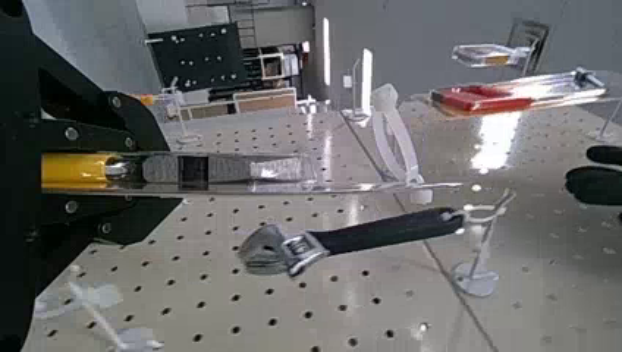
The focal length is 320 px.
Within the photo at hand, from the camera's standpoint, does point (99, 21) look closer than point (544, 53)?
No

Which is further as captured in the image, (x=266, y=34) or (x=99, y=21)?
(x=266, y=34)

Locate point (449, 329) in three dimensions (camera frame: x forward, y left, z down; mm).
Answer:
(241, -105, 116)

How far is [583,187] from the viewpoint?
0.868 ft

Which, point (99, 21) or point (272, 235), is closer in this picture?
point (272, 235)

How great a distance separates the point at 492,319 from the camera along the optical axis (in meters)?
0.25

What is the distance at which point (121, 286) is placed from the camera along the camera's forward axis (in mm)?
285

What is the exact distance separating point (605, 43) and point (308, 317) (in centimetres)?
160.9

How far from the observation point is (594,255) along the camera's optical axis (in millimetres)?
289

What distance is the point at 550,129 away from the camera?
48.0 centimetres

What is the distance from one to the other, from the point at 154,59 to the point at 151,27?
48.0 cm

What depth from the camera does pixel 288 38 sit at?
228.02 inches

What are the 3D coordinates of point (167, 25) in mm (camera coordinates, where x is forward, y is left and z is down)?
(4122, 1889, -2001)

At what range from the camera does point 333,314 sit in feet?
0.84

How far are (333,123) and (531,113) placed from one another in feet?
1.09

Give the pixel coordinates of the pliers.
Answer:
(220, 173)

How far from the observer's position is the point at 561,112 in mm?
526

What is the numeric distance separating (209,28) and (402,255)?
4376mm
